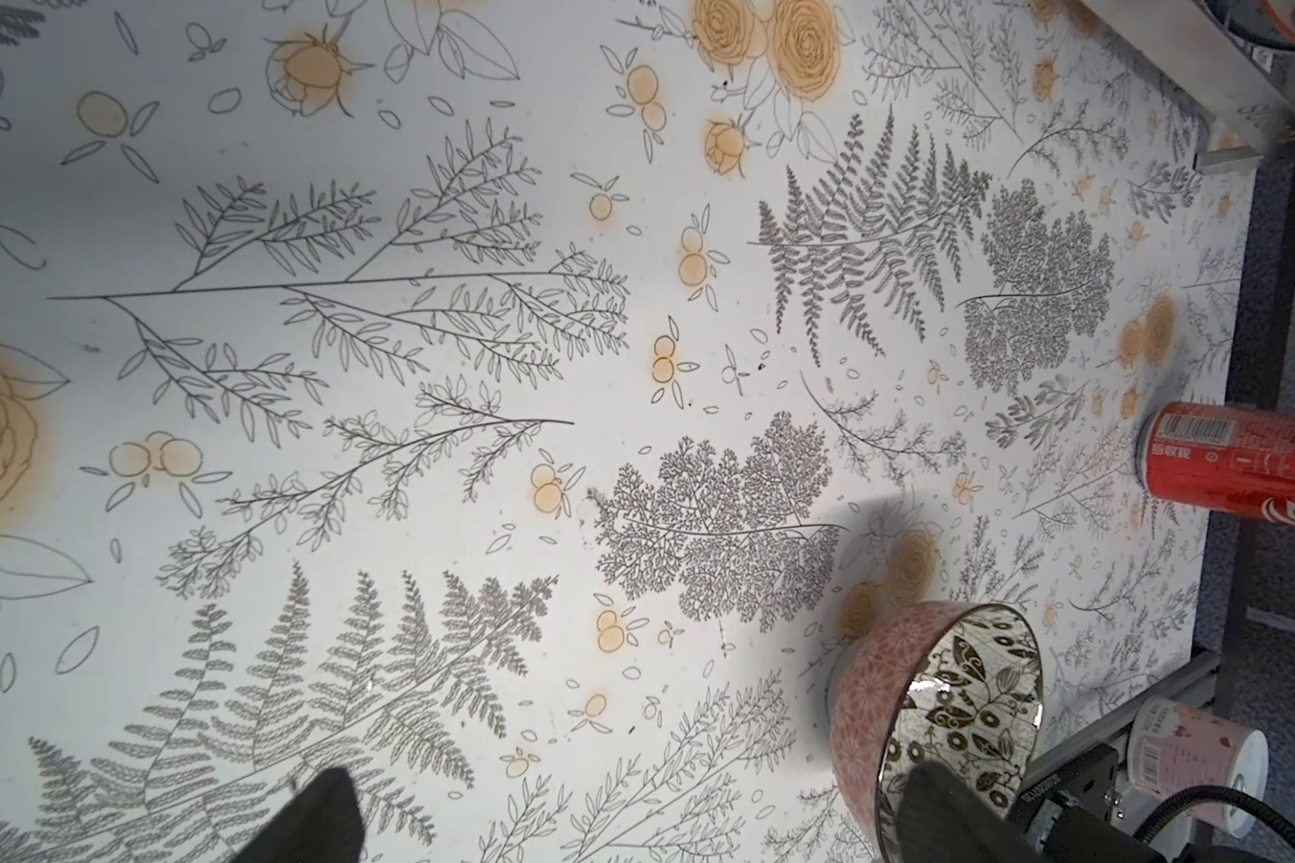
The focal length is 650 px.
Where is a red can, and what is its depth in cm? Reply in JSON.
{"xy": [1265, 478], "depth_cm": 39.1}
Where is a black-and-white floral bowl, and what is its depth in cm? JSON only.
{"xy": [960, 712], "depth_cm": 32.6}
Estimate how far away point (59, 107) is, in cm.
14.6
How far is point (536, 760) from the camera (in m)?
0.23
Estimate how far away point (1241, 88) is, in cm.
32.8
